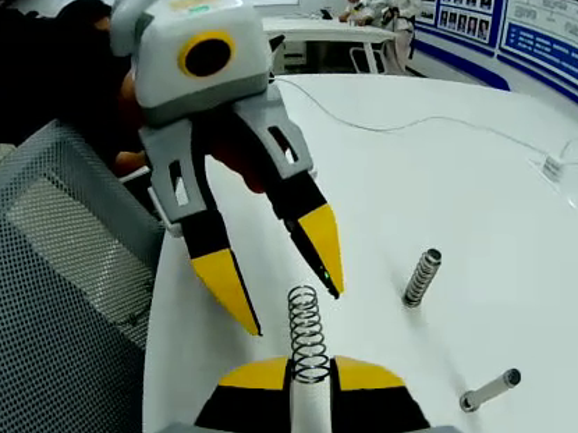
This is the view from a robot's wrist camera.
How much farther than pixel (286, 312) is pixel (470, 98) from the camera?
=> 409 mm
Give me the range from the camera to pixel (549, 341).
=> 166 mm
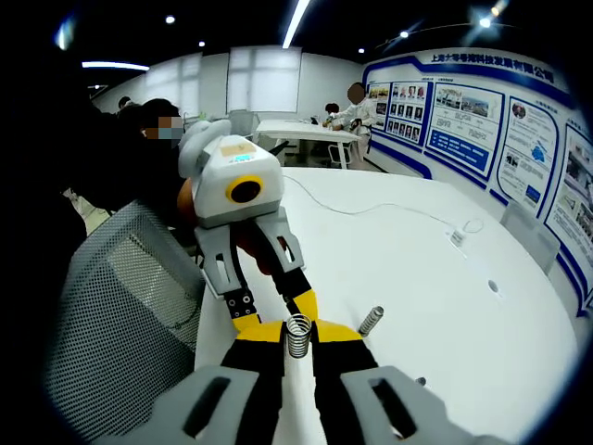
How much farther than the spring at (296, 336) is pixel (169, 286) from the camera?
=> 114 mm
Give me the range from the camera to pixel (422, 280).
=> 305 mm
